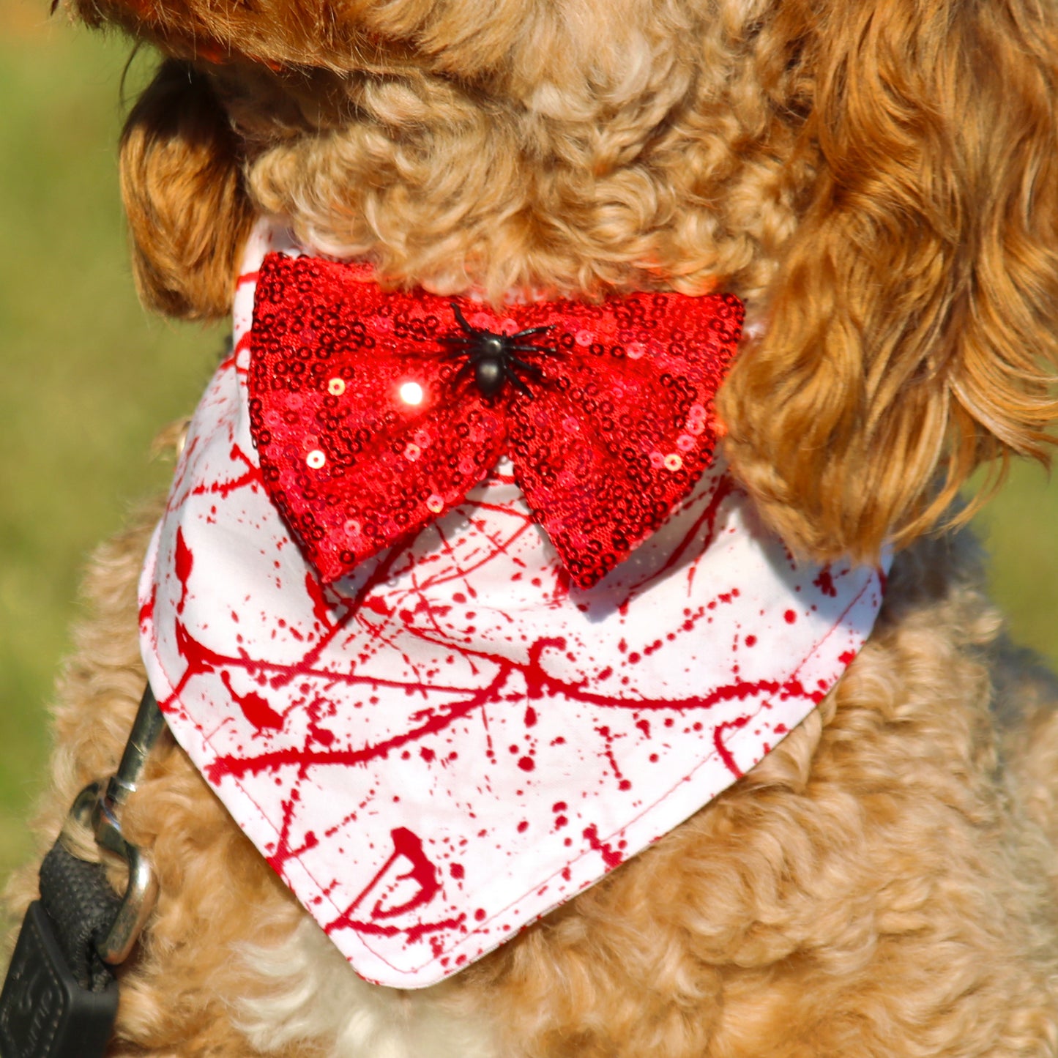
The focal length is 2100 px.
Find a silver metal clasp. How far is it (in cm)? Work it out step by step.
Position in the image: (112, 839)
Opposite edges: (116, 964), (148, 687)
Size in pixels = √((148 − 116)² + (964 − 687)²) = 279 px
True size ≈ 6.5 cm
Depth = focal length × true size / size in pixels = 2100 × 6.5 / 279 = 48.9 cm
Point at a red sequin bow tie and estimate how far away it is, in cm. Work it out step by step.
Position in the image: (472, 405)
Opposite edges: (252, 405), (709, 414)
Size in pixels = √((709 − 252)² + (414 − 405)²) = 457 px
True size ≈ 10.2 cm
Depth = focal length × true size / size in pixels = 2100 × 10.2 / 457 = 46.9 cm
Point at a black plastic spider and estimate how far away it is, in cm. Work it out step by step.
Position in the image: (495, 356)
Opposite edges: (439, 340), (560, 356)
Size in pixels = √((560 − 439)² + (356 − 340)²) = 122 px
True size ≈ 2.7 cm
Depth = focal length × true size / size in pixels = 2100 × 2.7 / 122 = 46.5 cm
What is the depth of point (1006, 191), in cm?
44.7
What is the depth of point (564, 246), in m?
0.472
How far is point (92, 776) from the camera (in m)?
0.517
